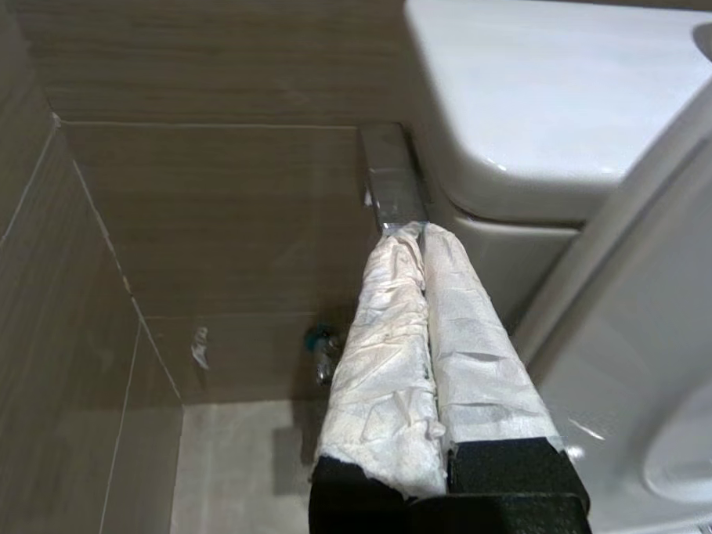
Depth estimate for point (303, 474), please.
85.9 centimeters
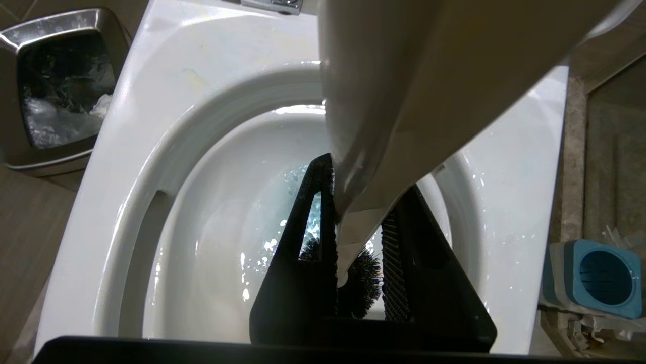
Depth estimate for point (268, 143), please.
37.4 centimeters
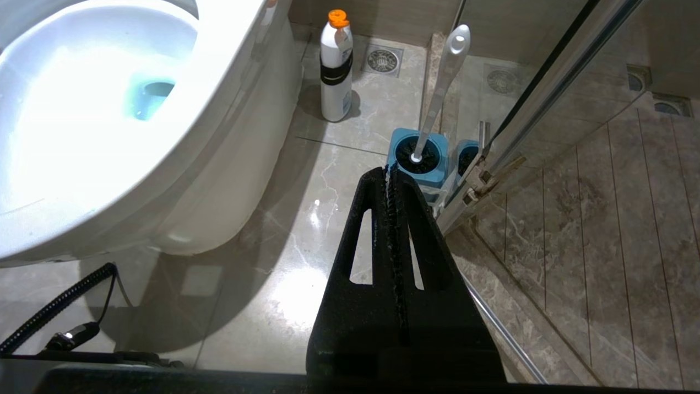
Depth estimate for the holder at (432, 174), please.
60.2 centimeters
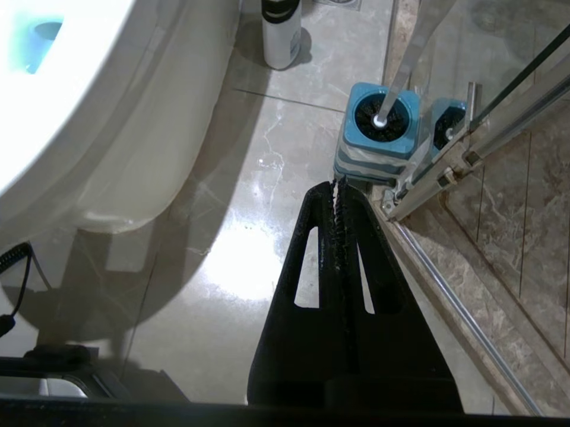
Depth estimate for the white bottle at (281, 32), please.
64.8 centimeters
